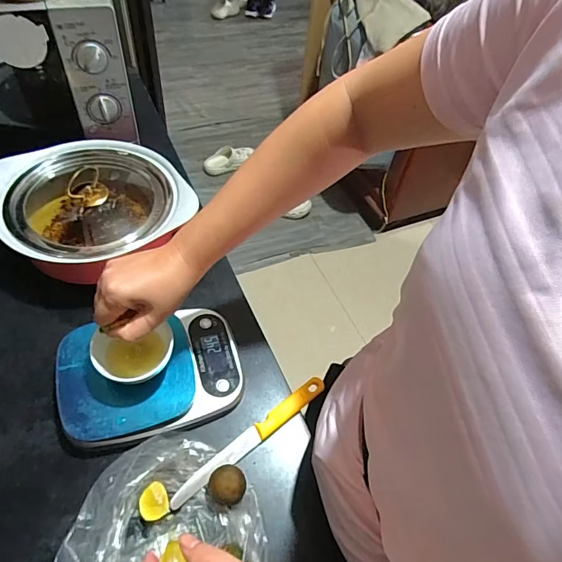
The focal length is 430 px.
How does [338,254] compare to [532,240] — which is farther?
[338,254]

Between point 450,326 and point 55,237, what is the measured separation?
58.7 centimetres

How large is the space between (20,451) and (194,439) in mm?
181

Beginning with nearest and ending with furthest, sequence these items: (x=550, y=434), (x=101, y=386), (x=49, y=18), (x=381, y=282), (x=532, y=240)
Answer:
(x=550, y=434) < (x=532, y=240) < (x=101, y=386) < (x=49, y=18) < (x=381, y=282)

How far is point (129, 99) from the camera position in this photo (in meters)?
0.665

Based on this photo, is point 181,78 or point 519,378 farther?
point 181,78

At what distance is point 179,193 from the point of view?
1.989ft

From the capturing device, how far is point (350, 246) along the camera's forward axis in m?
1.811

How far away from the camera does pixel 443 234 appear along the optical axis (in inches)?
9.40

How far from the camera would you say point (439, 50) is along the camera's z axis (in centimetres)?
28.8

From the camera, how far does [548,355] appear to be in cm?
17.3

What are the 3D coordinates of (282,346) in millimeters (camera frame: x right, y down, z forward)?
(6, 212, 1377)

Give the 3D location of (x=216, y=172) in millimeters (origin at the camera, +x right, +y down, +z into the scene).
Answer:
(-306, -513, 2024)

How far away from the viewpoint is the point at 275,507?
44.0cm

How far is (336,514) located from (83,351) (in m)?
0.326

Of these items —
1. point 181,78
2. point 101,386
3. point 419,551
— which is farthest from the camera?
point 181,78

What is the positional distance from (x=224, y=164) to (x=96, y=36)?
4.813 ft

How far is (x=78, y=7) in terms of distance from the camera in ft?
1.812

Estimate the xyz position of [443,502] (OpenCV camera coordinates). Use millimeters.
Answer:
(83, 113, 217)

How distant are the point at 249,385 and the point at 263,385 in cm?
1.8

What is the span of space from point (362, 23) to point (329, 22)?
226 millimetres

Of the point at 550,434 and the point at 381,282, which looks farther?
the point at 381,282

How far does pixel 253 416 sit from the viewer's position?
503mm
